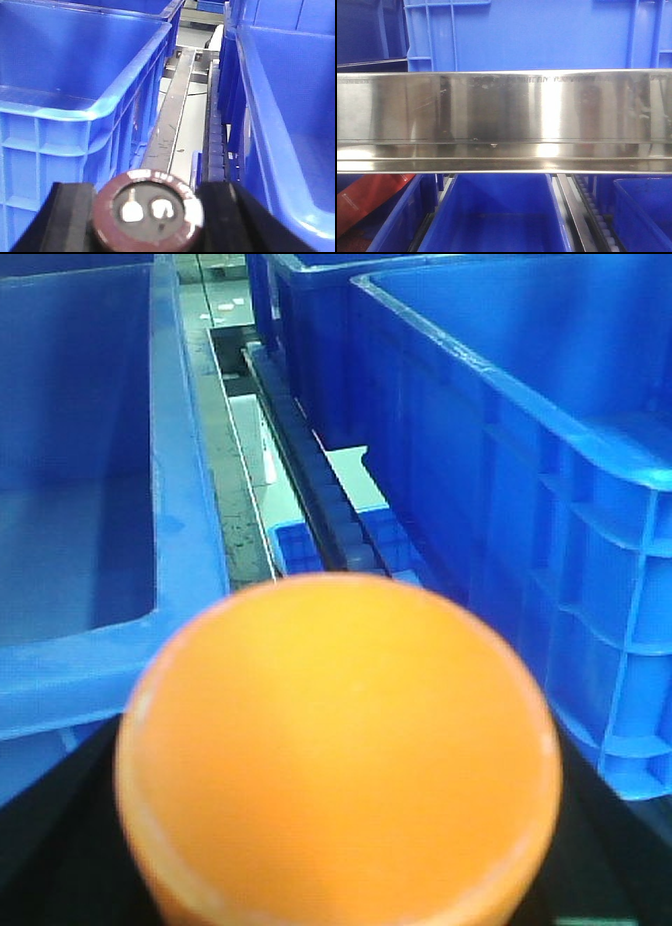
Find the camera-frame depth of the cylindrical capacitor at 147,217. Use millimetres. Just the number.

93

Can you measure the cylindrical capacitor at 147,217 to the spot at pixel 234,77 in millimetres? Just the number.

539

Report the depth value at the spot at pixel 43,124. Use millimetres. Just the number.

240

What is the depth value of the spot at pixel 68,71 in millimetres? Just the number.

661

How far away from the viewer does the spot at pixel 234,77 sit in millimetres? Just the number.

611

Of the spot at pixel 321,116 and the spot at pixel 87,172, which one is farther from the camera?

spot at pixel 321,116

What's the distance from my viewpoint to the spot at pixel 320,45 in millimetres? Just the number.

589

